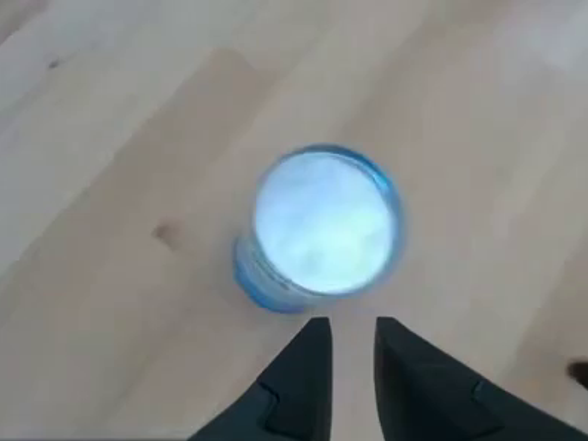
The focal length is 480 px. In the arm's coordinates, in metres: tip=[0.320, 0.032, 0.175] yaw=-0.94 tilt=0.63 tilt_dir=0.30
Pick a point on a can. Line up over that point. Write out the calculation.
Can: pixel (319, 243)
Where the gripper would land: (248, 367)
Gap right in the picture: about 0.017 m
Gap up in the picture: about 0.050 m
Picture right, in the arm's axes = (cos(yaw), sin(yaw)) = (cos(-0.94), sin(-0.94)) = (0.590, -0.808)
Picture up, in the arm's axes = (-sin(yaw), cos(yaw)) = (0.808, 0.590)
Move = gap right * picture right + gap up * picture up = 0.017 * (0.590, -0.808) + 0.050 * (0.808, 0.590) = (0.050, 0.016) m
Target = tip + move = (0.320, 0.032) + (0.050, 0.016) = (0.370, 0.048) m
Distance to move = sqrt(0.050^2 + 0.016^2) = 0.052 m
Lined up before moving (within 0.02 m)? 0.052 >= 0.02, so no
